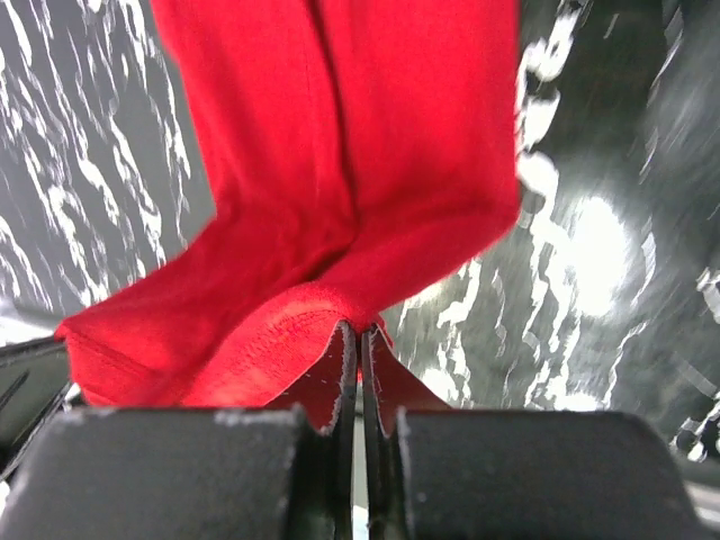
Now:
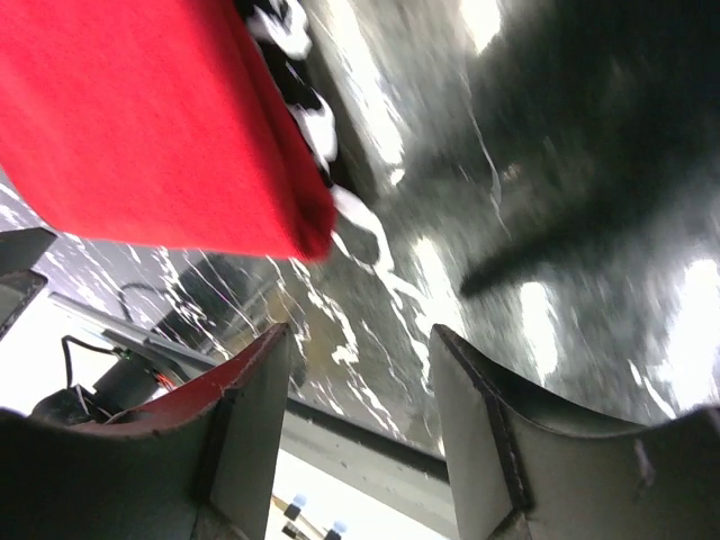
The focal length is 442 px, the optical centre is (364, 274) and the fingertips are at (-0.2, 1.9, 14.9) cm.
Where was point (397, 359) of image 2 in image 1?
[510, 307]
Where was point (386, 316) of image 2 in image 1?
[519, 265]
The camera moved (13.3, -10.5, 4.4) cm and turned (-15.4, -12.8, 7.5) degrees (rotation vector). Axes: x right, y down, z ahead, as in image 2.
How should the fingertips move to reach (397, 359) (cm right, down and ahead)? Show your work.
In image 1: (510, 307)
Lens distortion: small
Corrected for the turn = (510, 307) rotated by (15.4, 12.8, -7.5) degrees = (631, 154)
Shift in x = 631 - 397 = 234 px
Pixels from centre = 631 - 364 = 267 px
Depth = (focal length · move right - pixels from centre · move ahead) / shift = (442 · 13.3 - 267 · 4.4) / 234 = (5878.6 - 1174.8) / 234 = 4703.8 / 234 = 20.1 cm
Right of the camera = (x - centre x) · depth / focal length = (397 - 364) · 20.1 / 442 = 1.5 cm
Down from the camera = (y - centre y) · depth / focal length = (359 - 274) · 20.1 / 442 = 3.9 cm
From the fingertips = (right, down, depth) - fingertips = (1.5, 3.9, 20.1) - (-0.2, 1.9, 14.9) = (1.7, 2.0, 5.2) cm
Is that point where the fingertips would close? no
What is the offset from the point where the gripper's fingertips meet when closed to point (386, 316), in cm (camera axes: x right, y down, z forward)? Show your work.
In image 1: (519, 265)
Lens distortion: small
Corrected for the turn = (519, 265) rotated by (15.4, 12.8, -7.5) degrees = (642, 102)
Shift in x = 642 - 386 = 256 px
Pixels from centre = 642 - 364 = 278 px
Depth = (focal length · move right - pixels from centre · move ahead) / shift = (442 · 13.3 - 278 · 4.4) / 256 = (5878.6 - 1223.2) / 256 = 4655.4 / 256 = 18.2 cm
Right of the camera = (x - centre x) · depth / focal length = (386 - 364) · 18.2 / 442 = 0.9 cm
Down from the camera = (y - centre y) · depth / focal length = (316 - 274) · 18.2 / 442 = 1.7 cm
From the fingertips = (right, down, depth) - fingertips = (0.9, 1.7, 18.2) - (-0.2, 1.9, 14.9) = (1.1, -0.2, 3.3) cm
Is that point where the fingertips would close? no
